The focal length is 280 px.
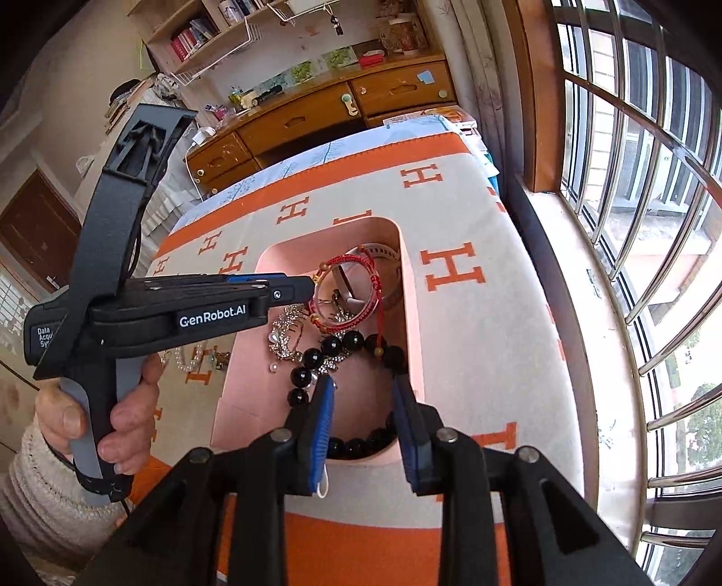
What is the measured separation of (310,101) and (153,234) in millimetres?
1166

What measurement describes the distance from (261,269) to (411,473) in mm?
209

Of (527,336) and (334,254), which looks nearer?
(527,336)

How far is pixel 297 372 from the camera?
0.603 ft

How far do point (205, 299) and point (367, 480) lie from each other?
140 millimetres

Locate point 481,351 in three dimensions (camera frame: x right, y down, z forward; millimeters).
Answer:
(80, 27, 170)

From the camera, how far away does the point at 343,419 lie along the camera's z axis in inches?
6.89

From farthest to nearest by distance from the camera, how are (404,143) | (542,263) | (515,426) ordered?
(542,263)
(404,143)
(515,426)

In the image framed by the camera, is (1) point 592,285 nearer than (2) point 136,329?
No

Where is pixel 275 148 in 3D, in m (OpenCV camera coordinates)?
(-0.363, -0.686, 0.978)

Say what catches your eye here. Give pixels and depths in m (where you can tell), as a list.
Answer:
- rhinestone tiara (289, 329): 0.215 m
- black bead bracelet (316, 356)
- pink tray (411, 318): 0.162 m
- red cord bracelet (357, 266)

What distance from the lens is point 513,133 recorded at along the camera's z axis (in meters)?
0.677

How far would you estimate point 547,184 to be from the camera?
2.130 feet

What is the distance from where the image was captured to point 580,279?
0.502 m

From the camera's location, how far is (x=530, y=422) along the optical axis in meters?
0.134

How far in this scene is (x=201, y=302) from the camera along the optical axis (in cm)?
9.4

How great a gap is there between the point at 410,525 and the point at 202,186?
4.737ft

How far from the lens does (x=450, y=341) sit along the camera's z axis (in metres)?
0.182
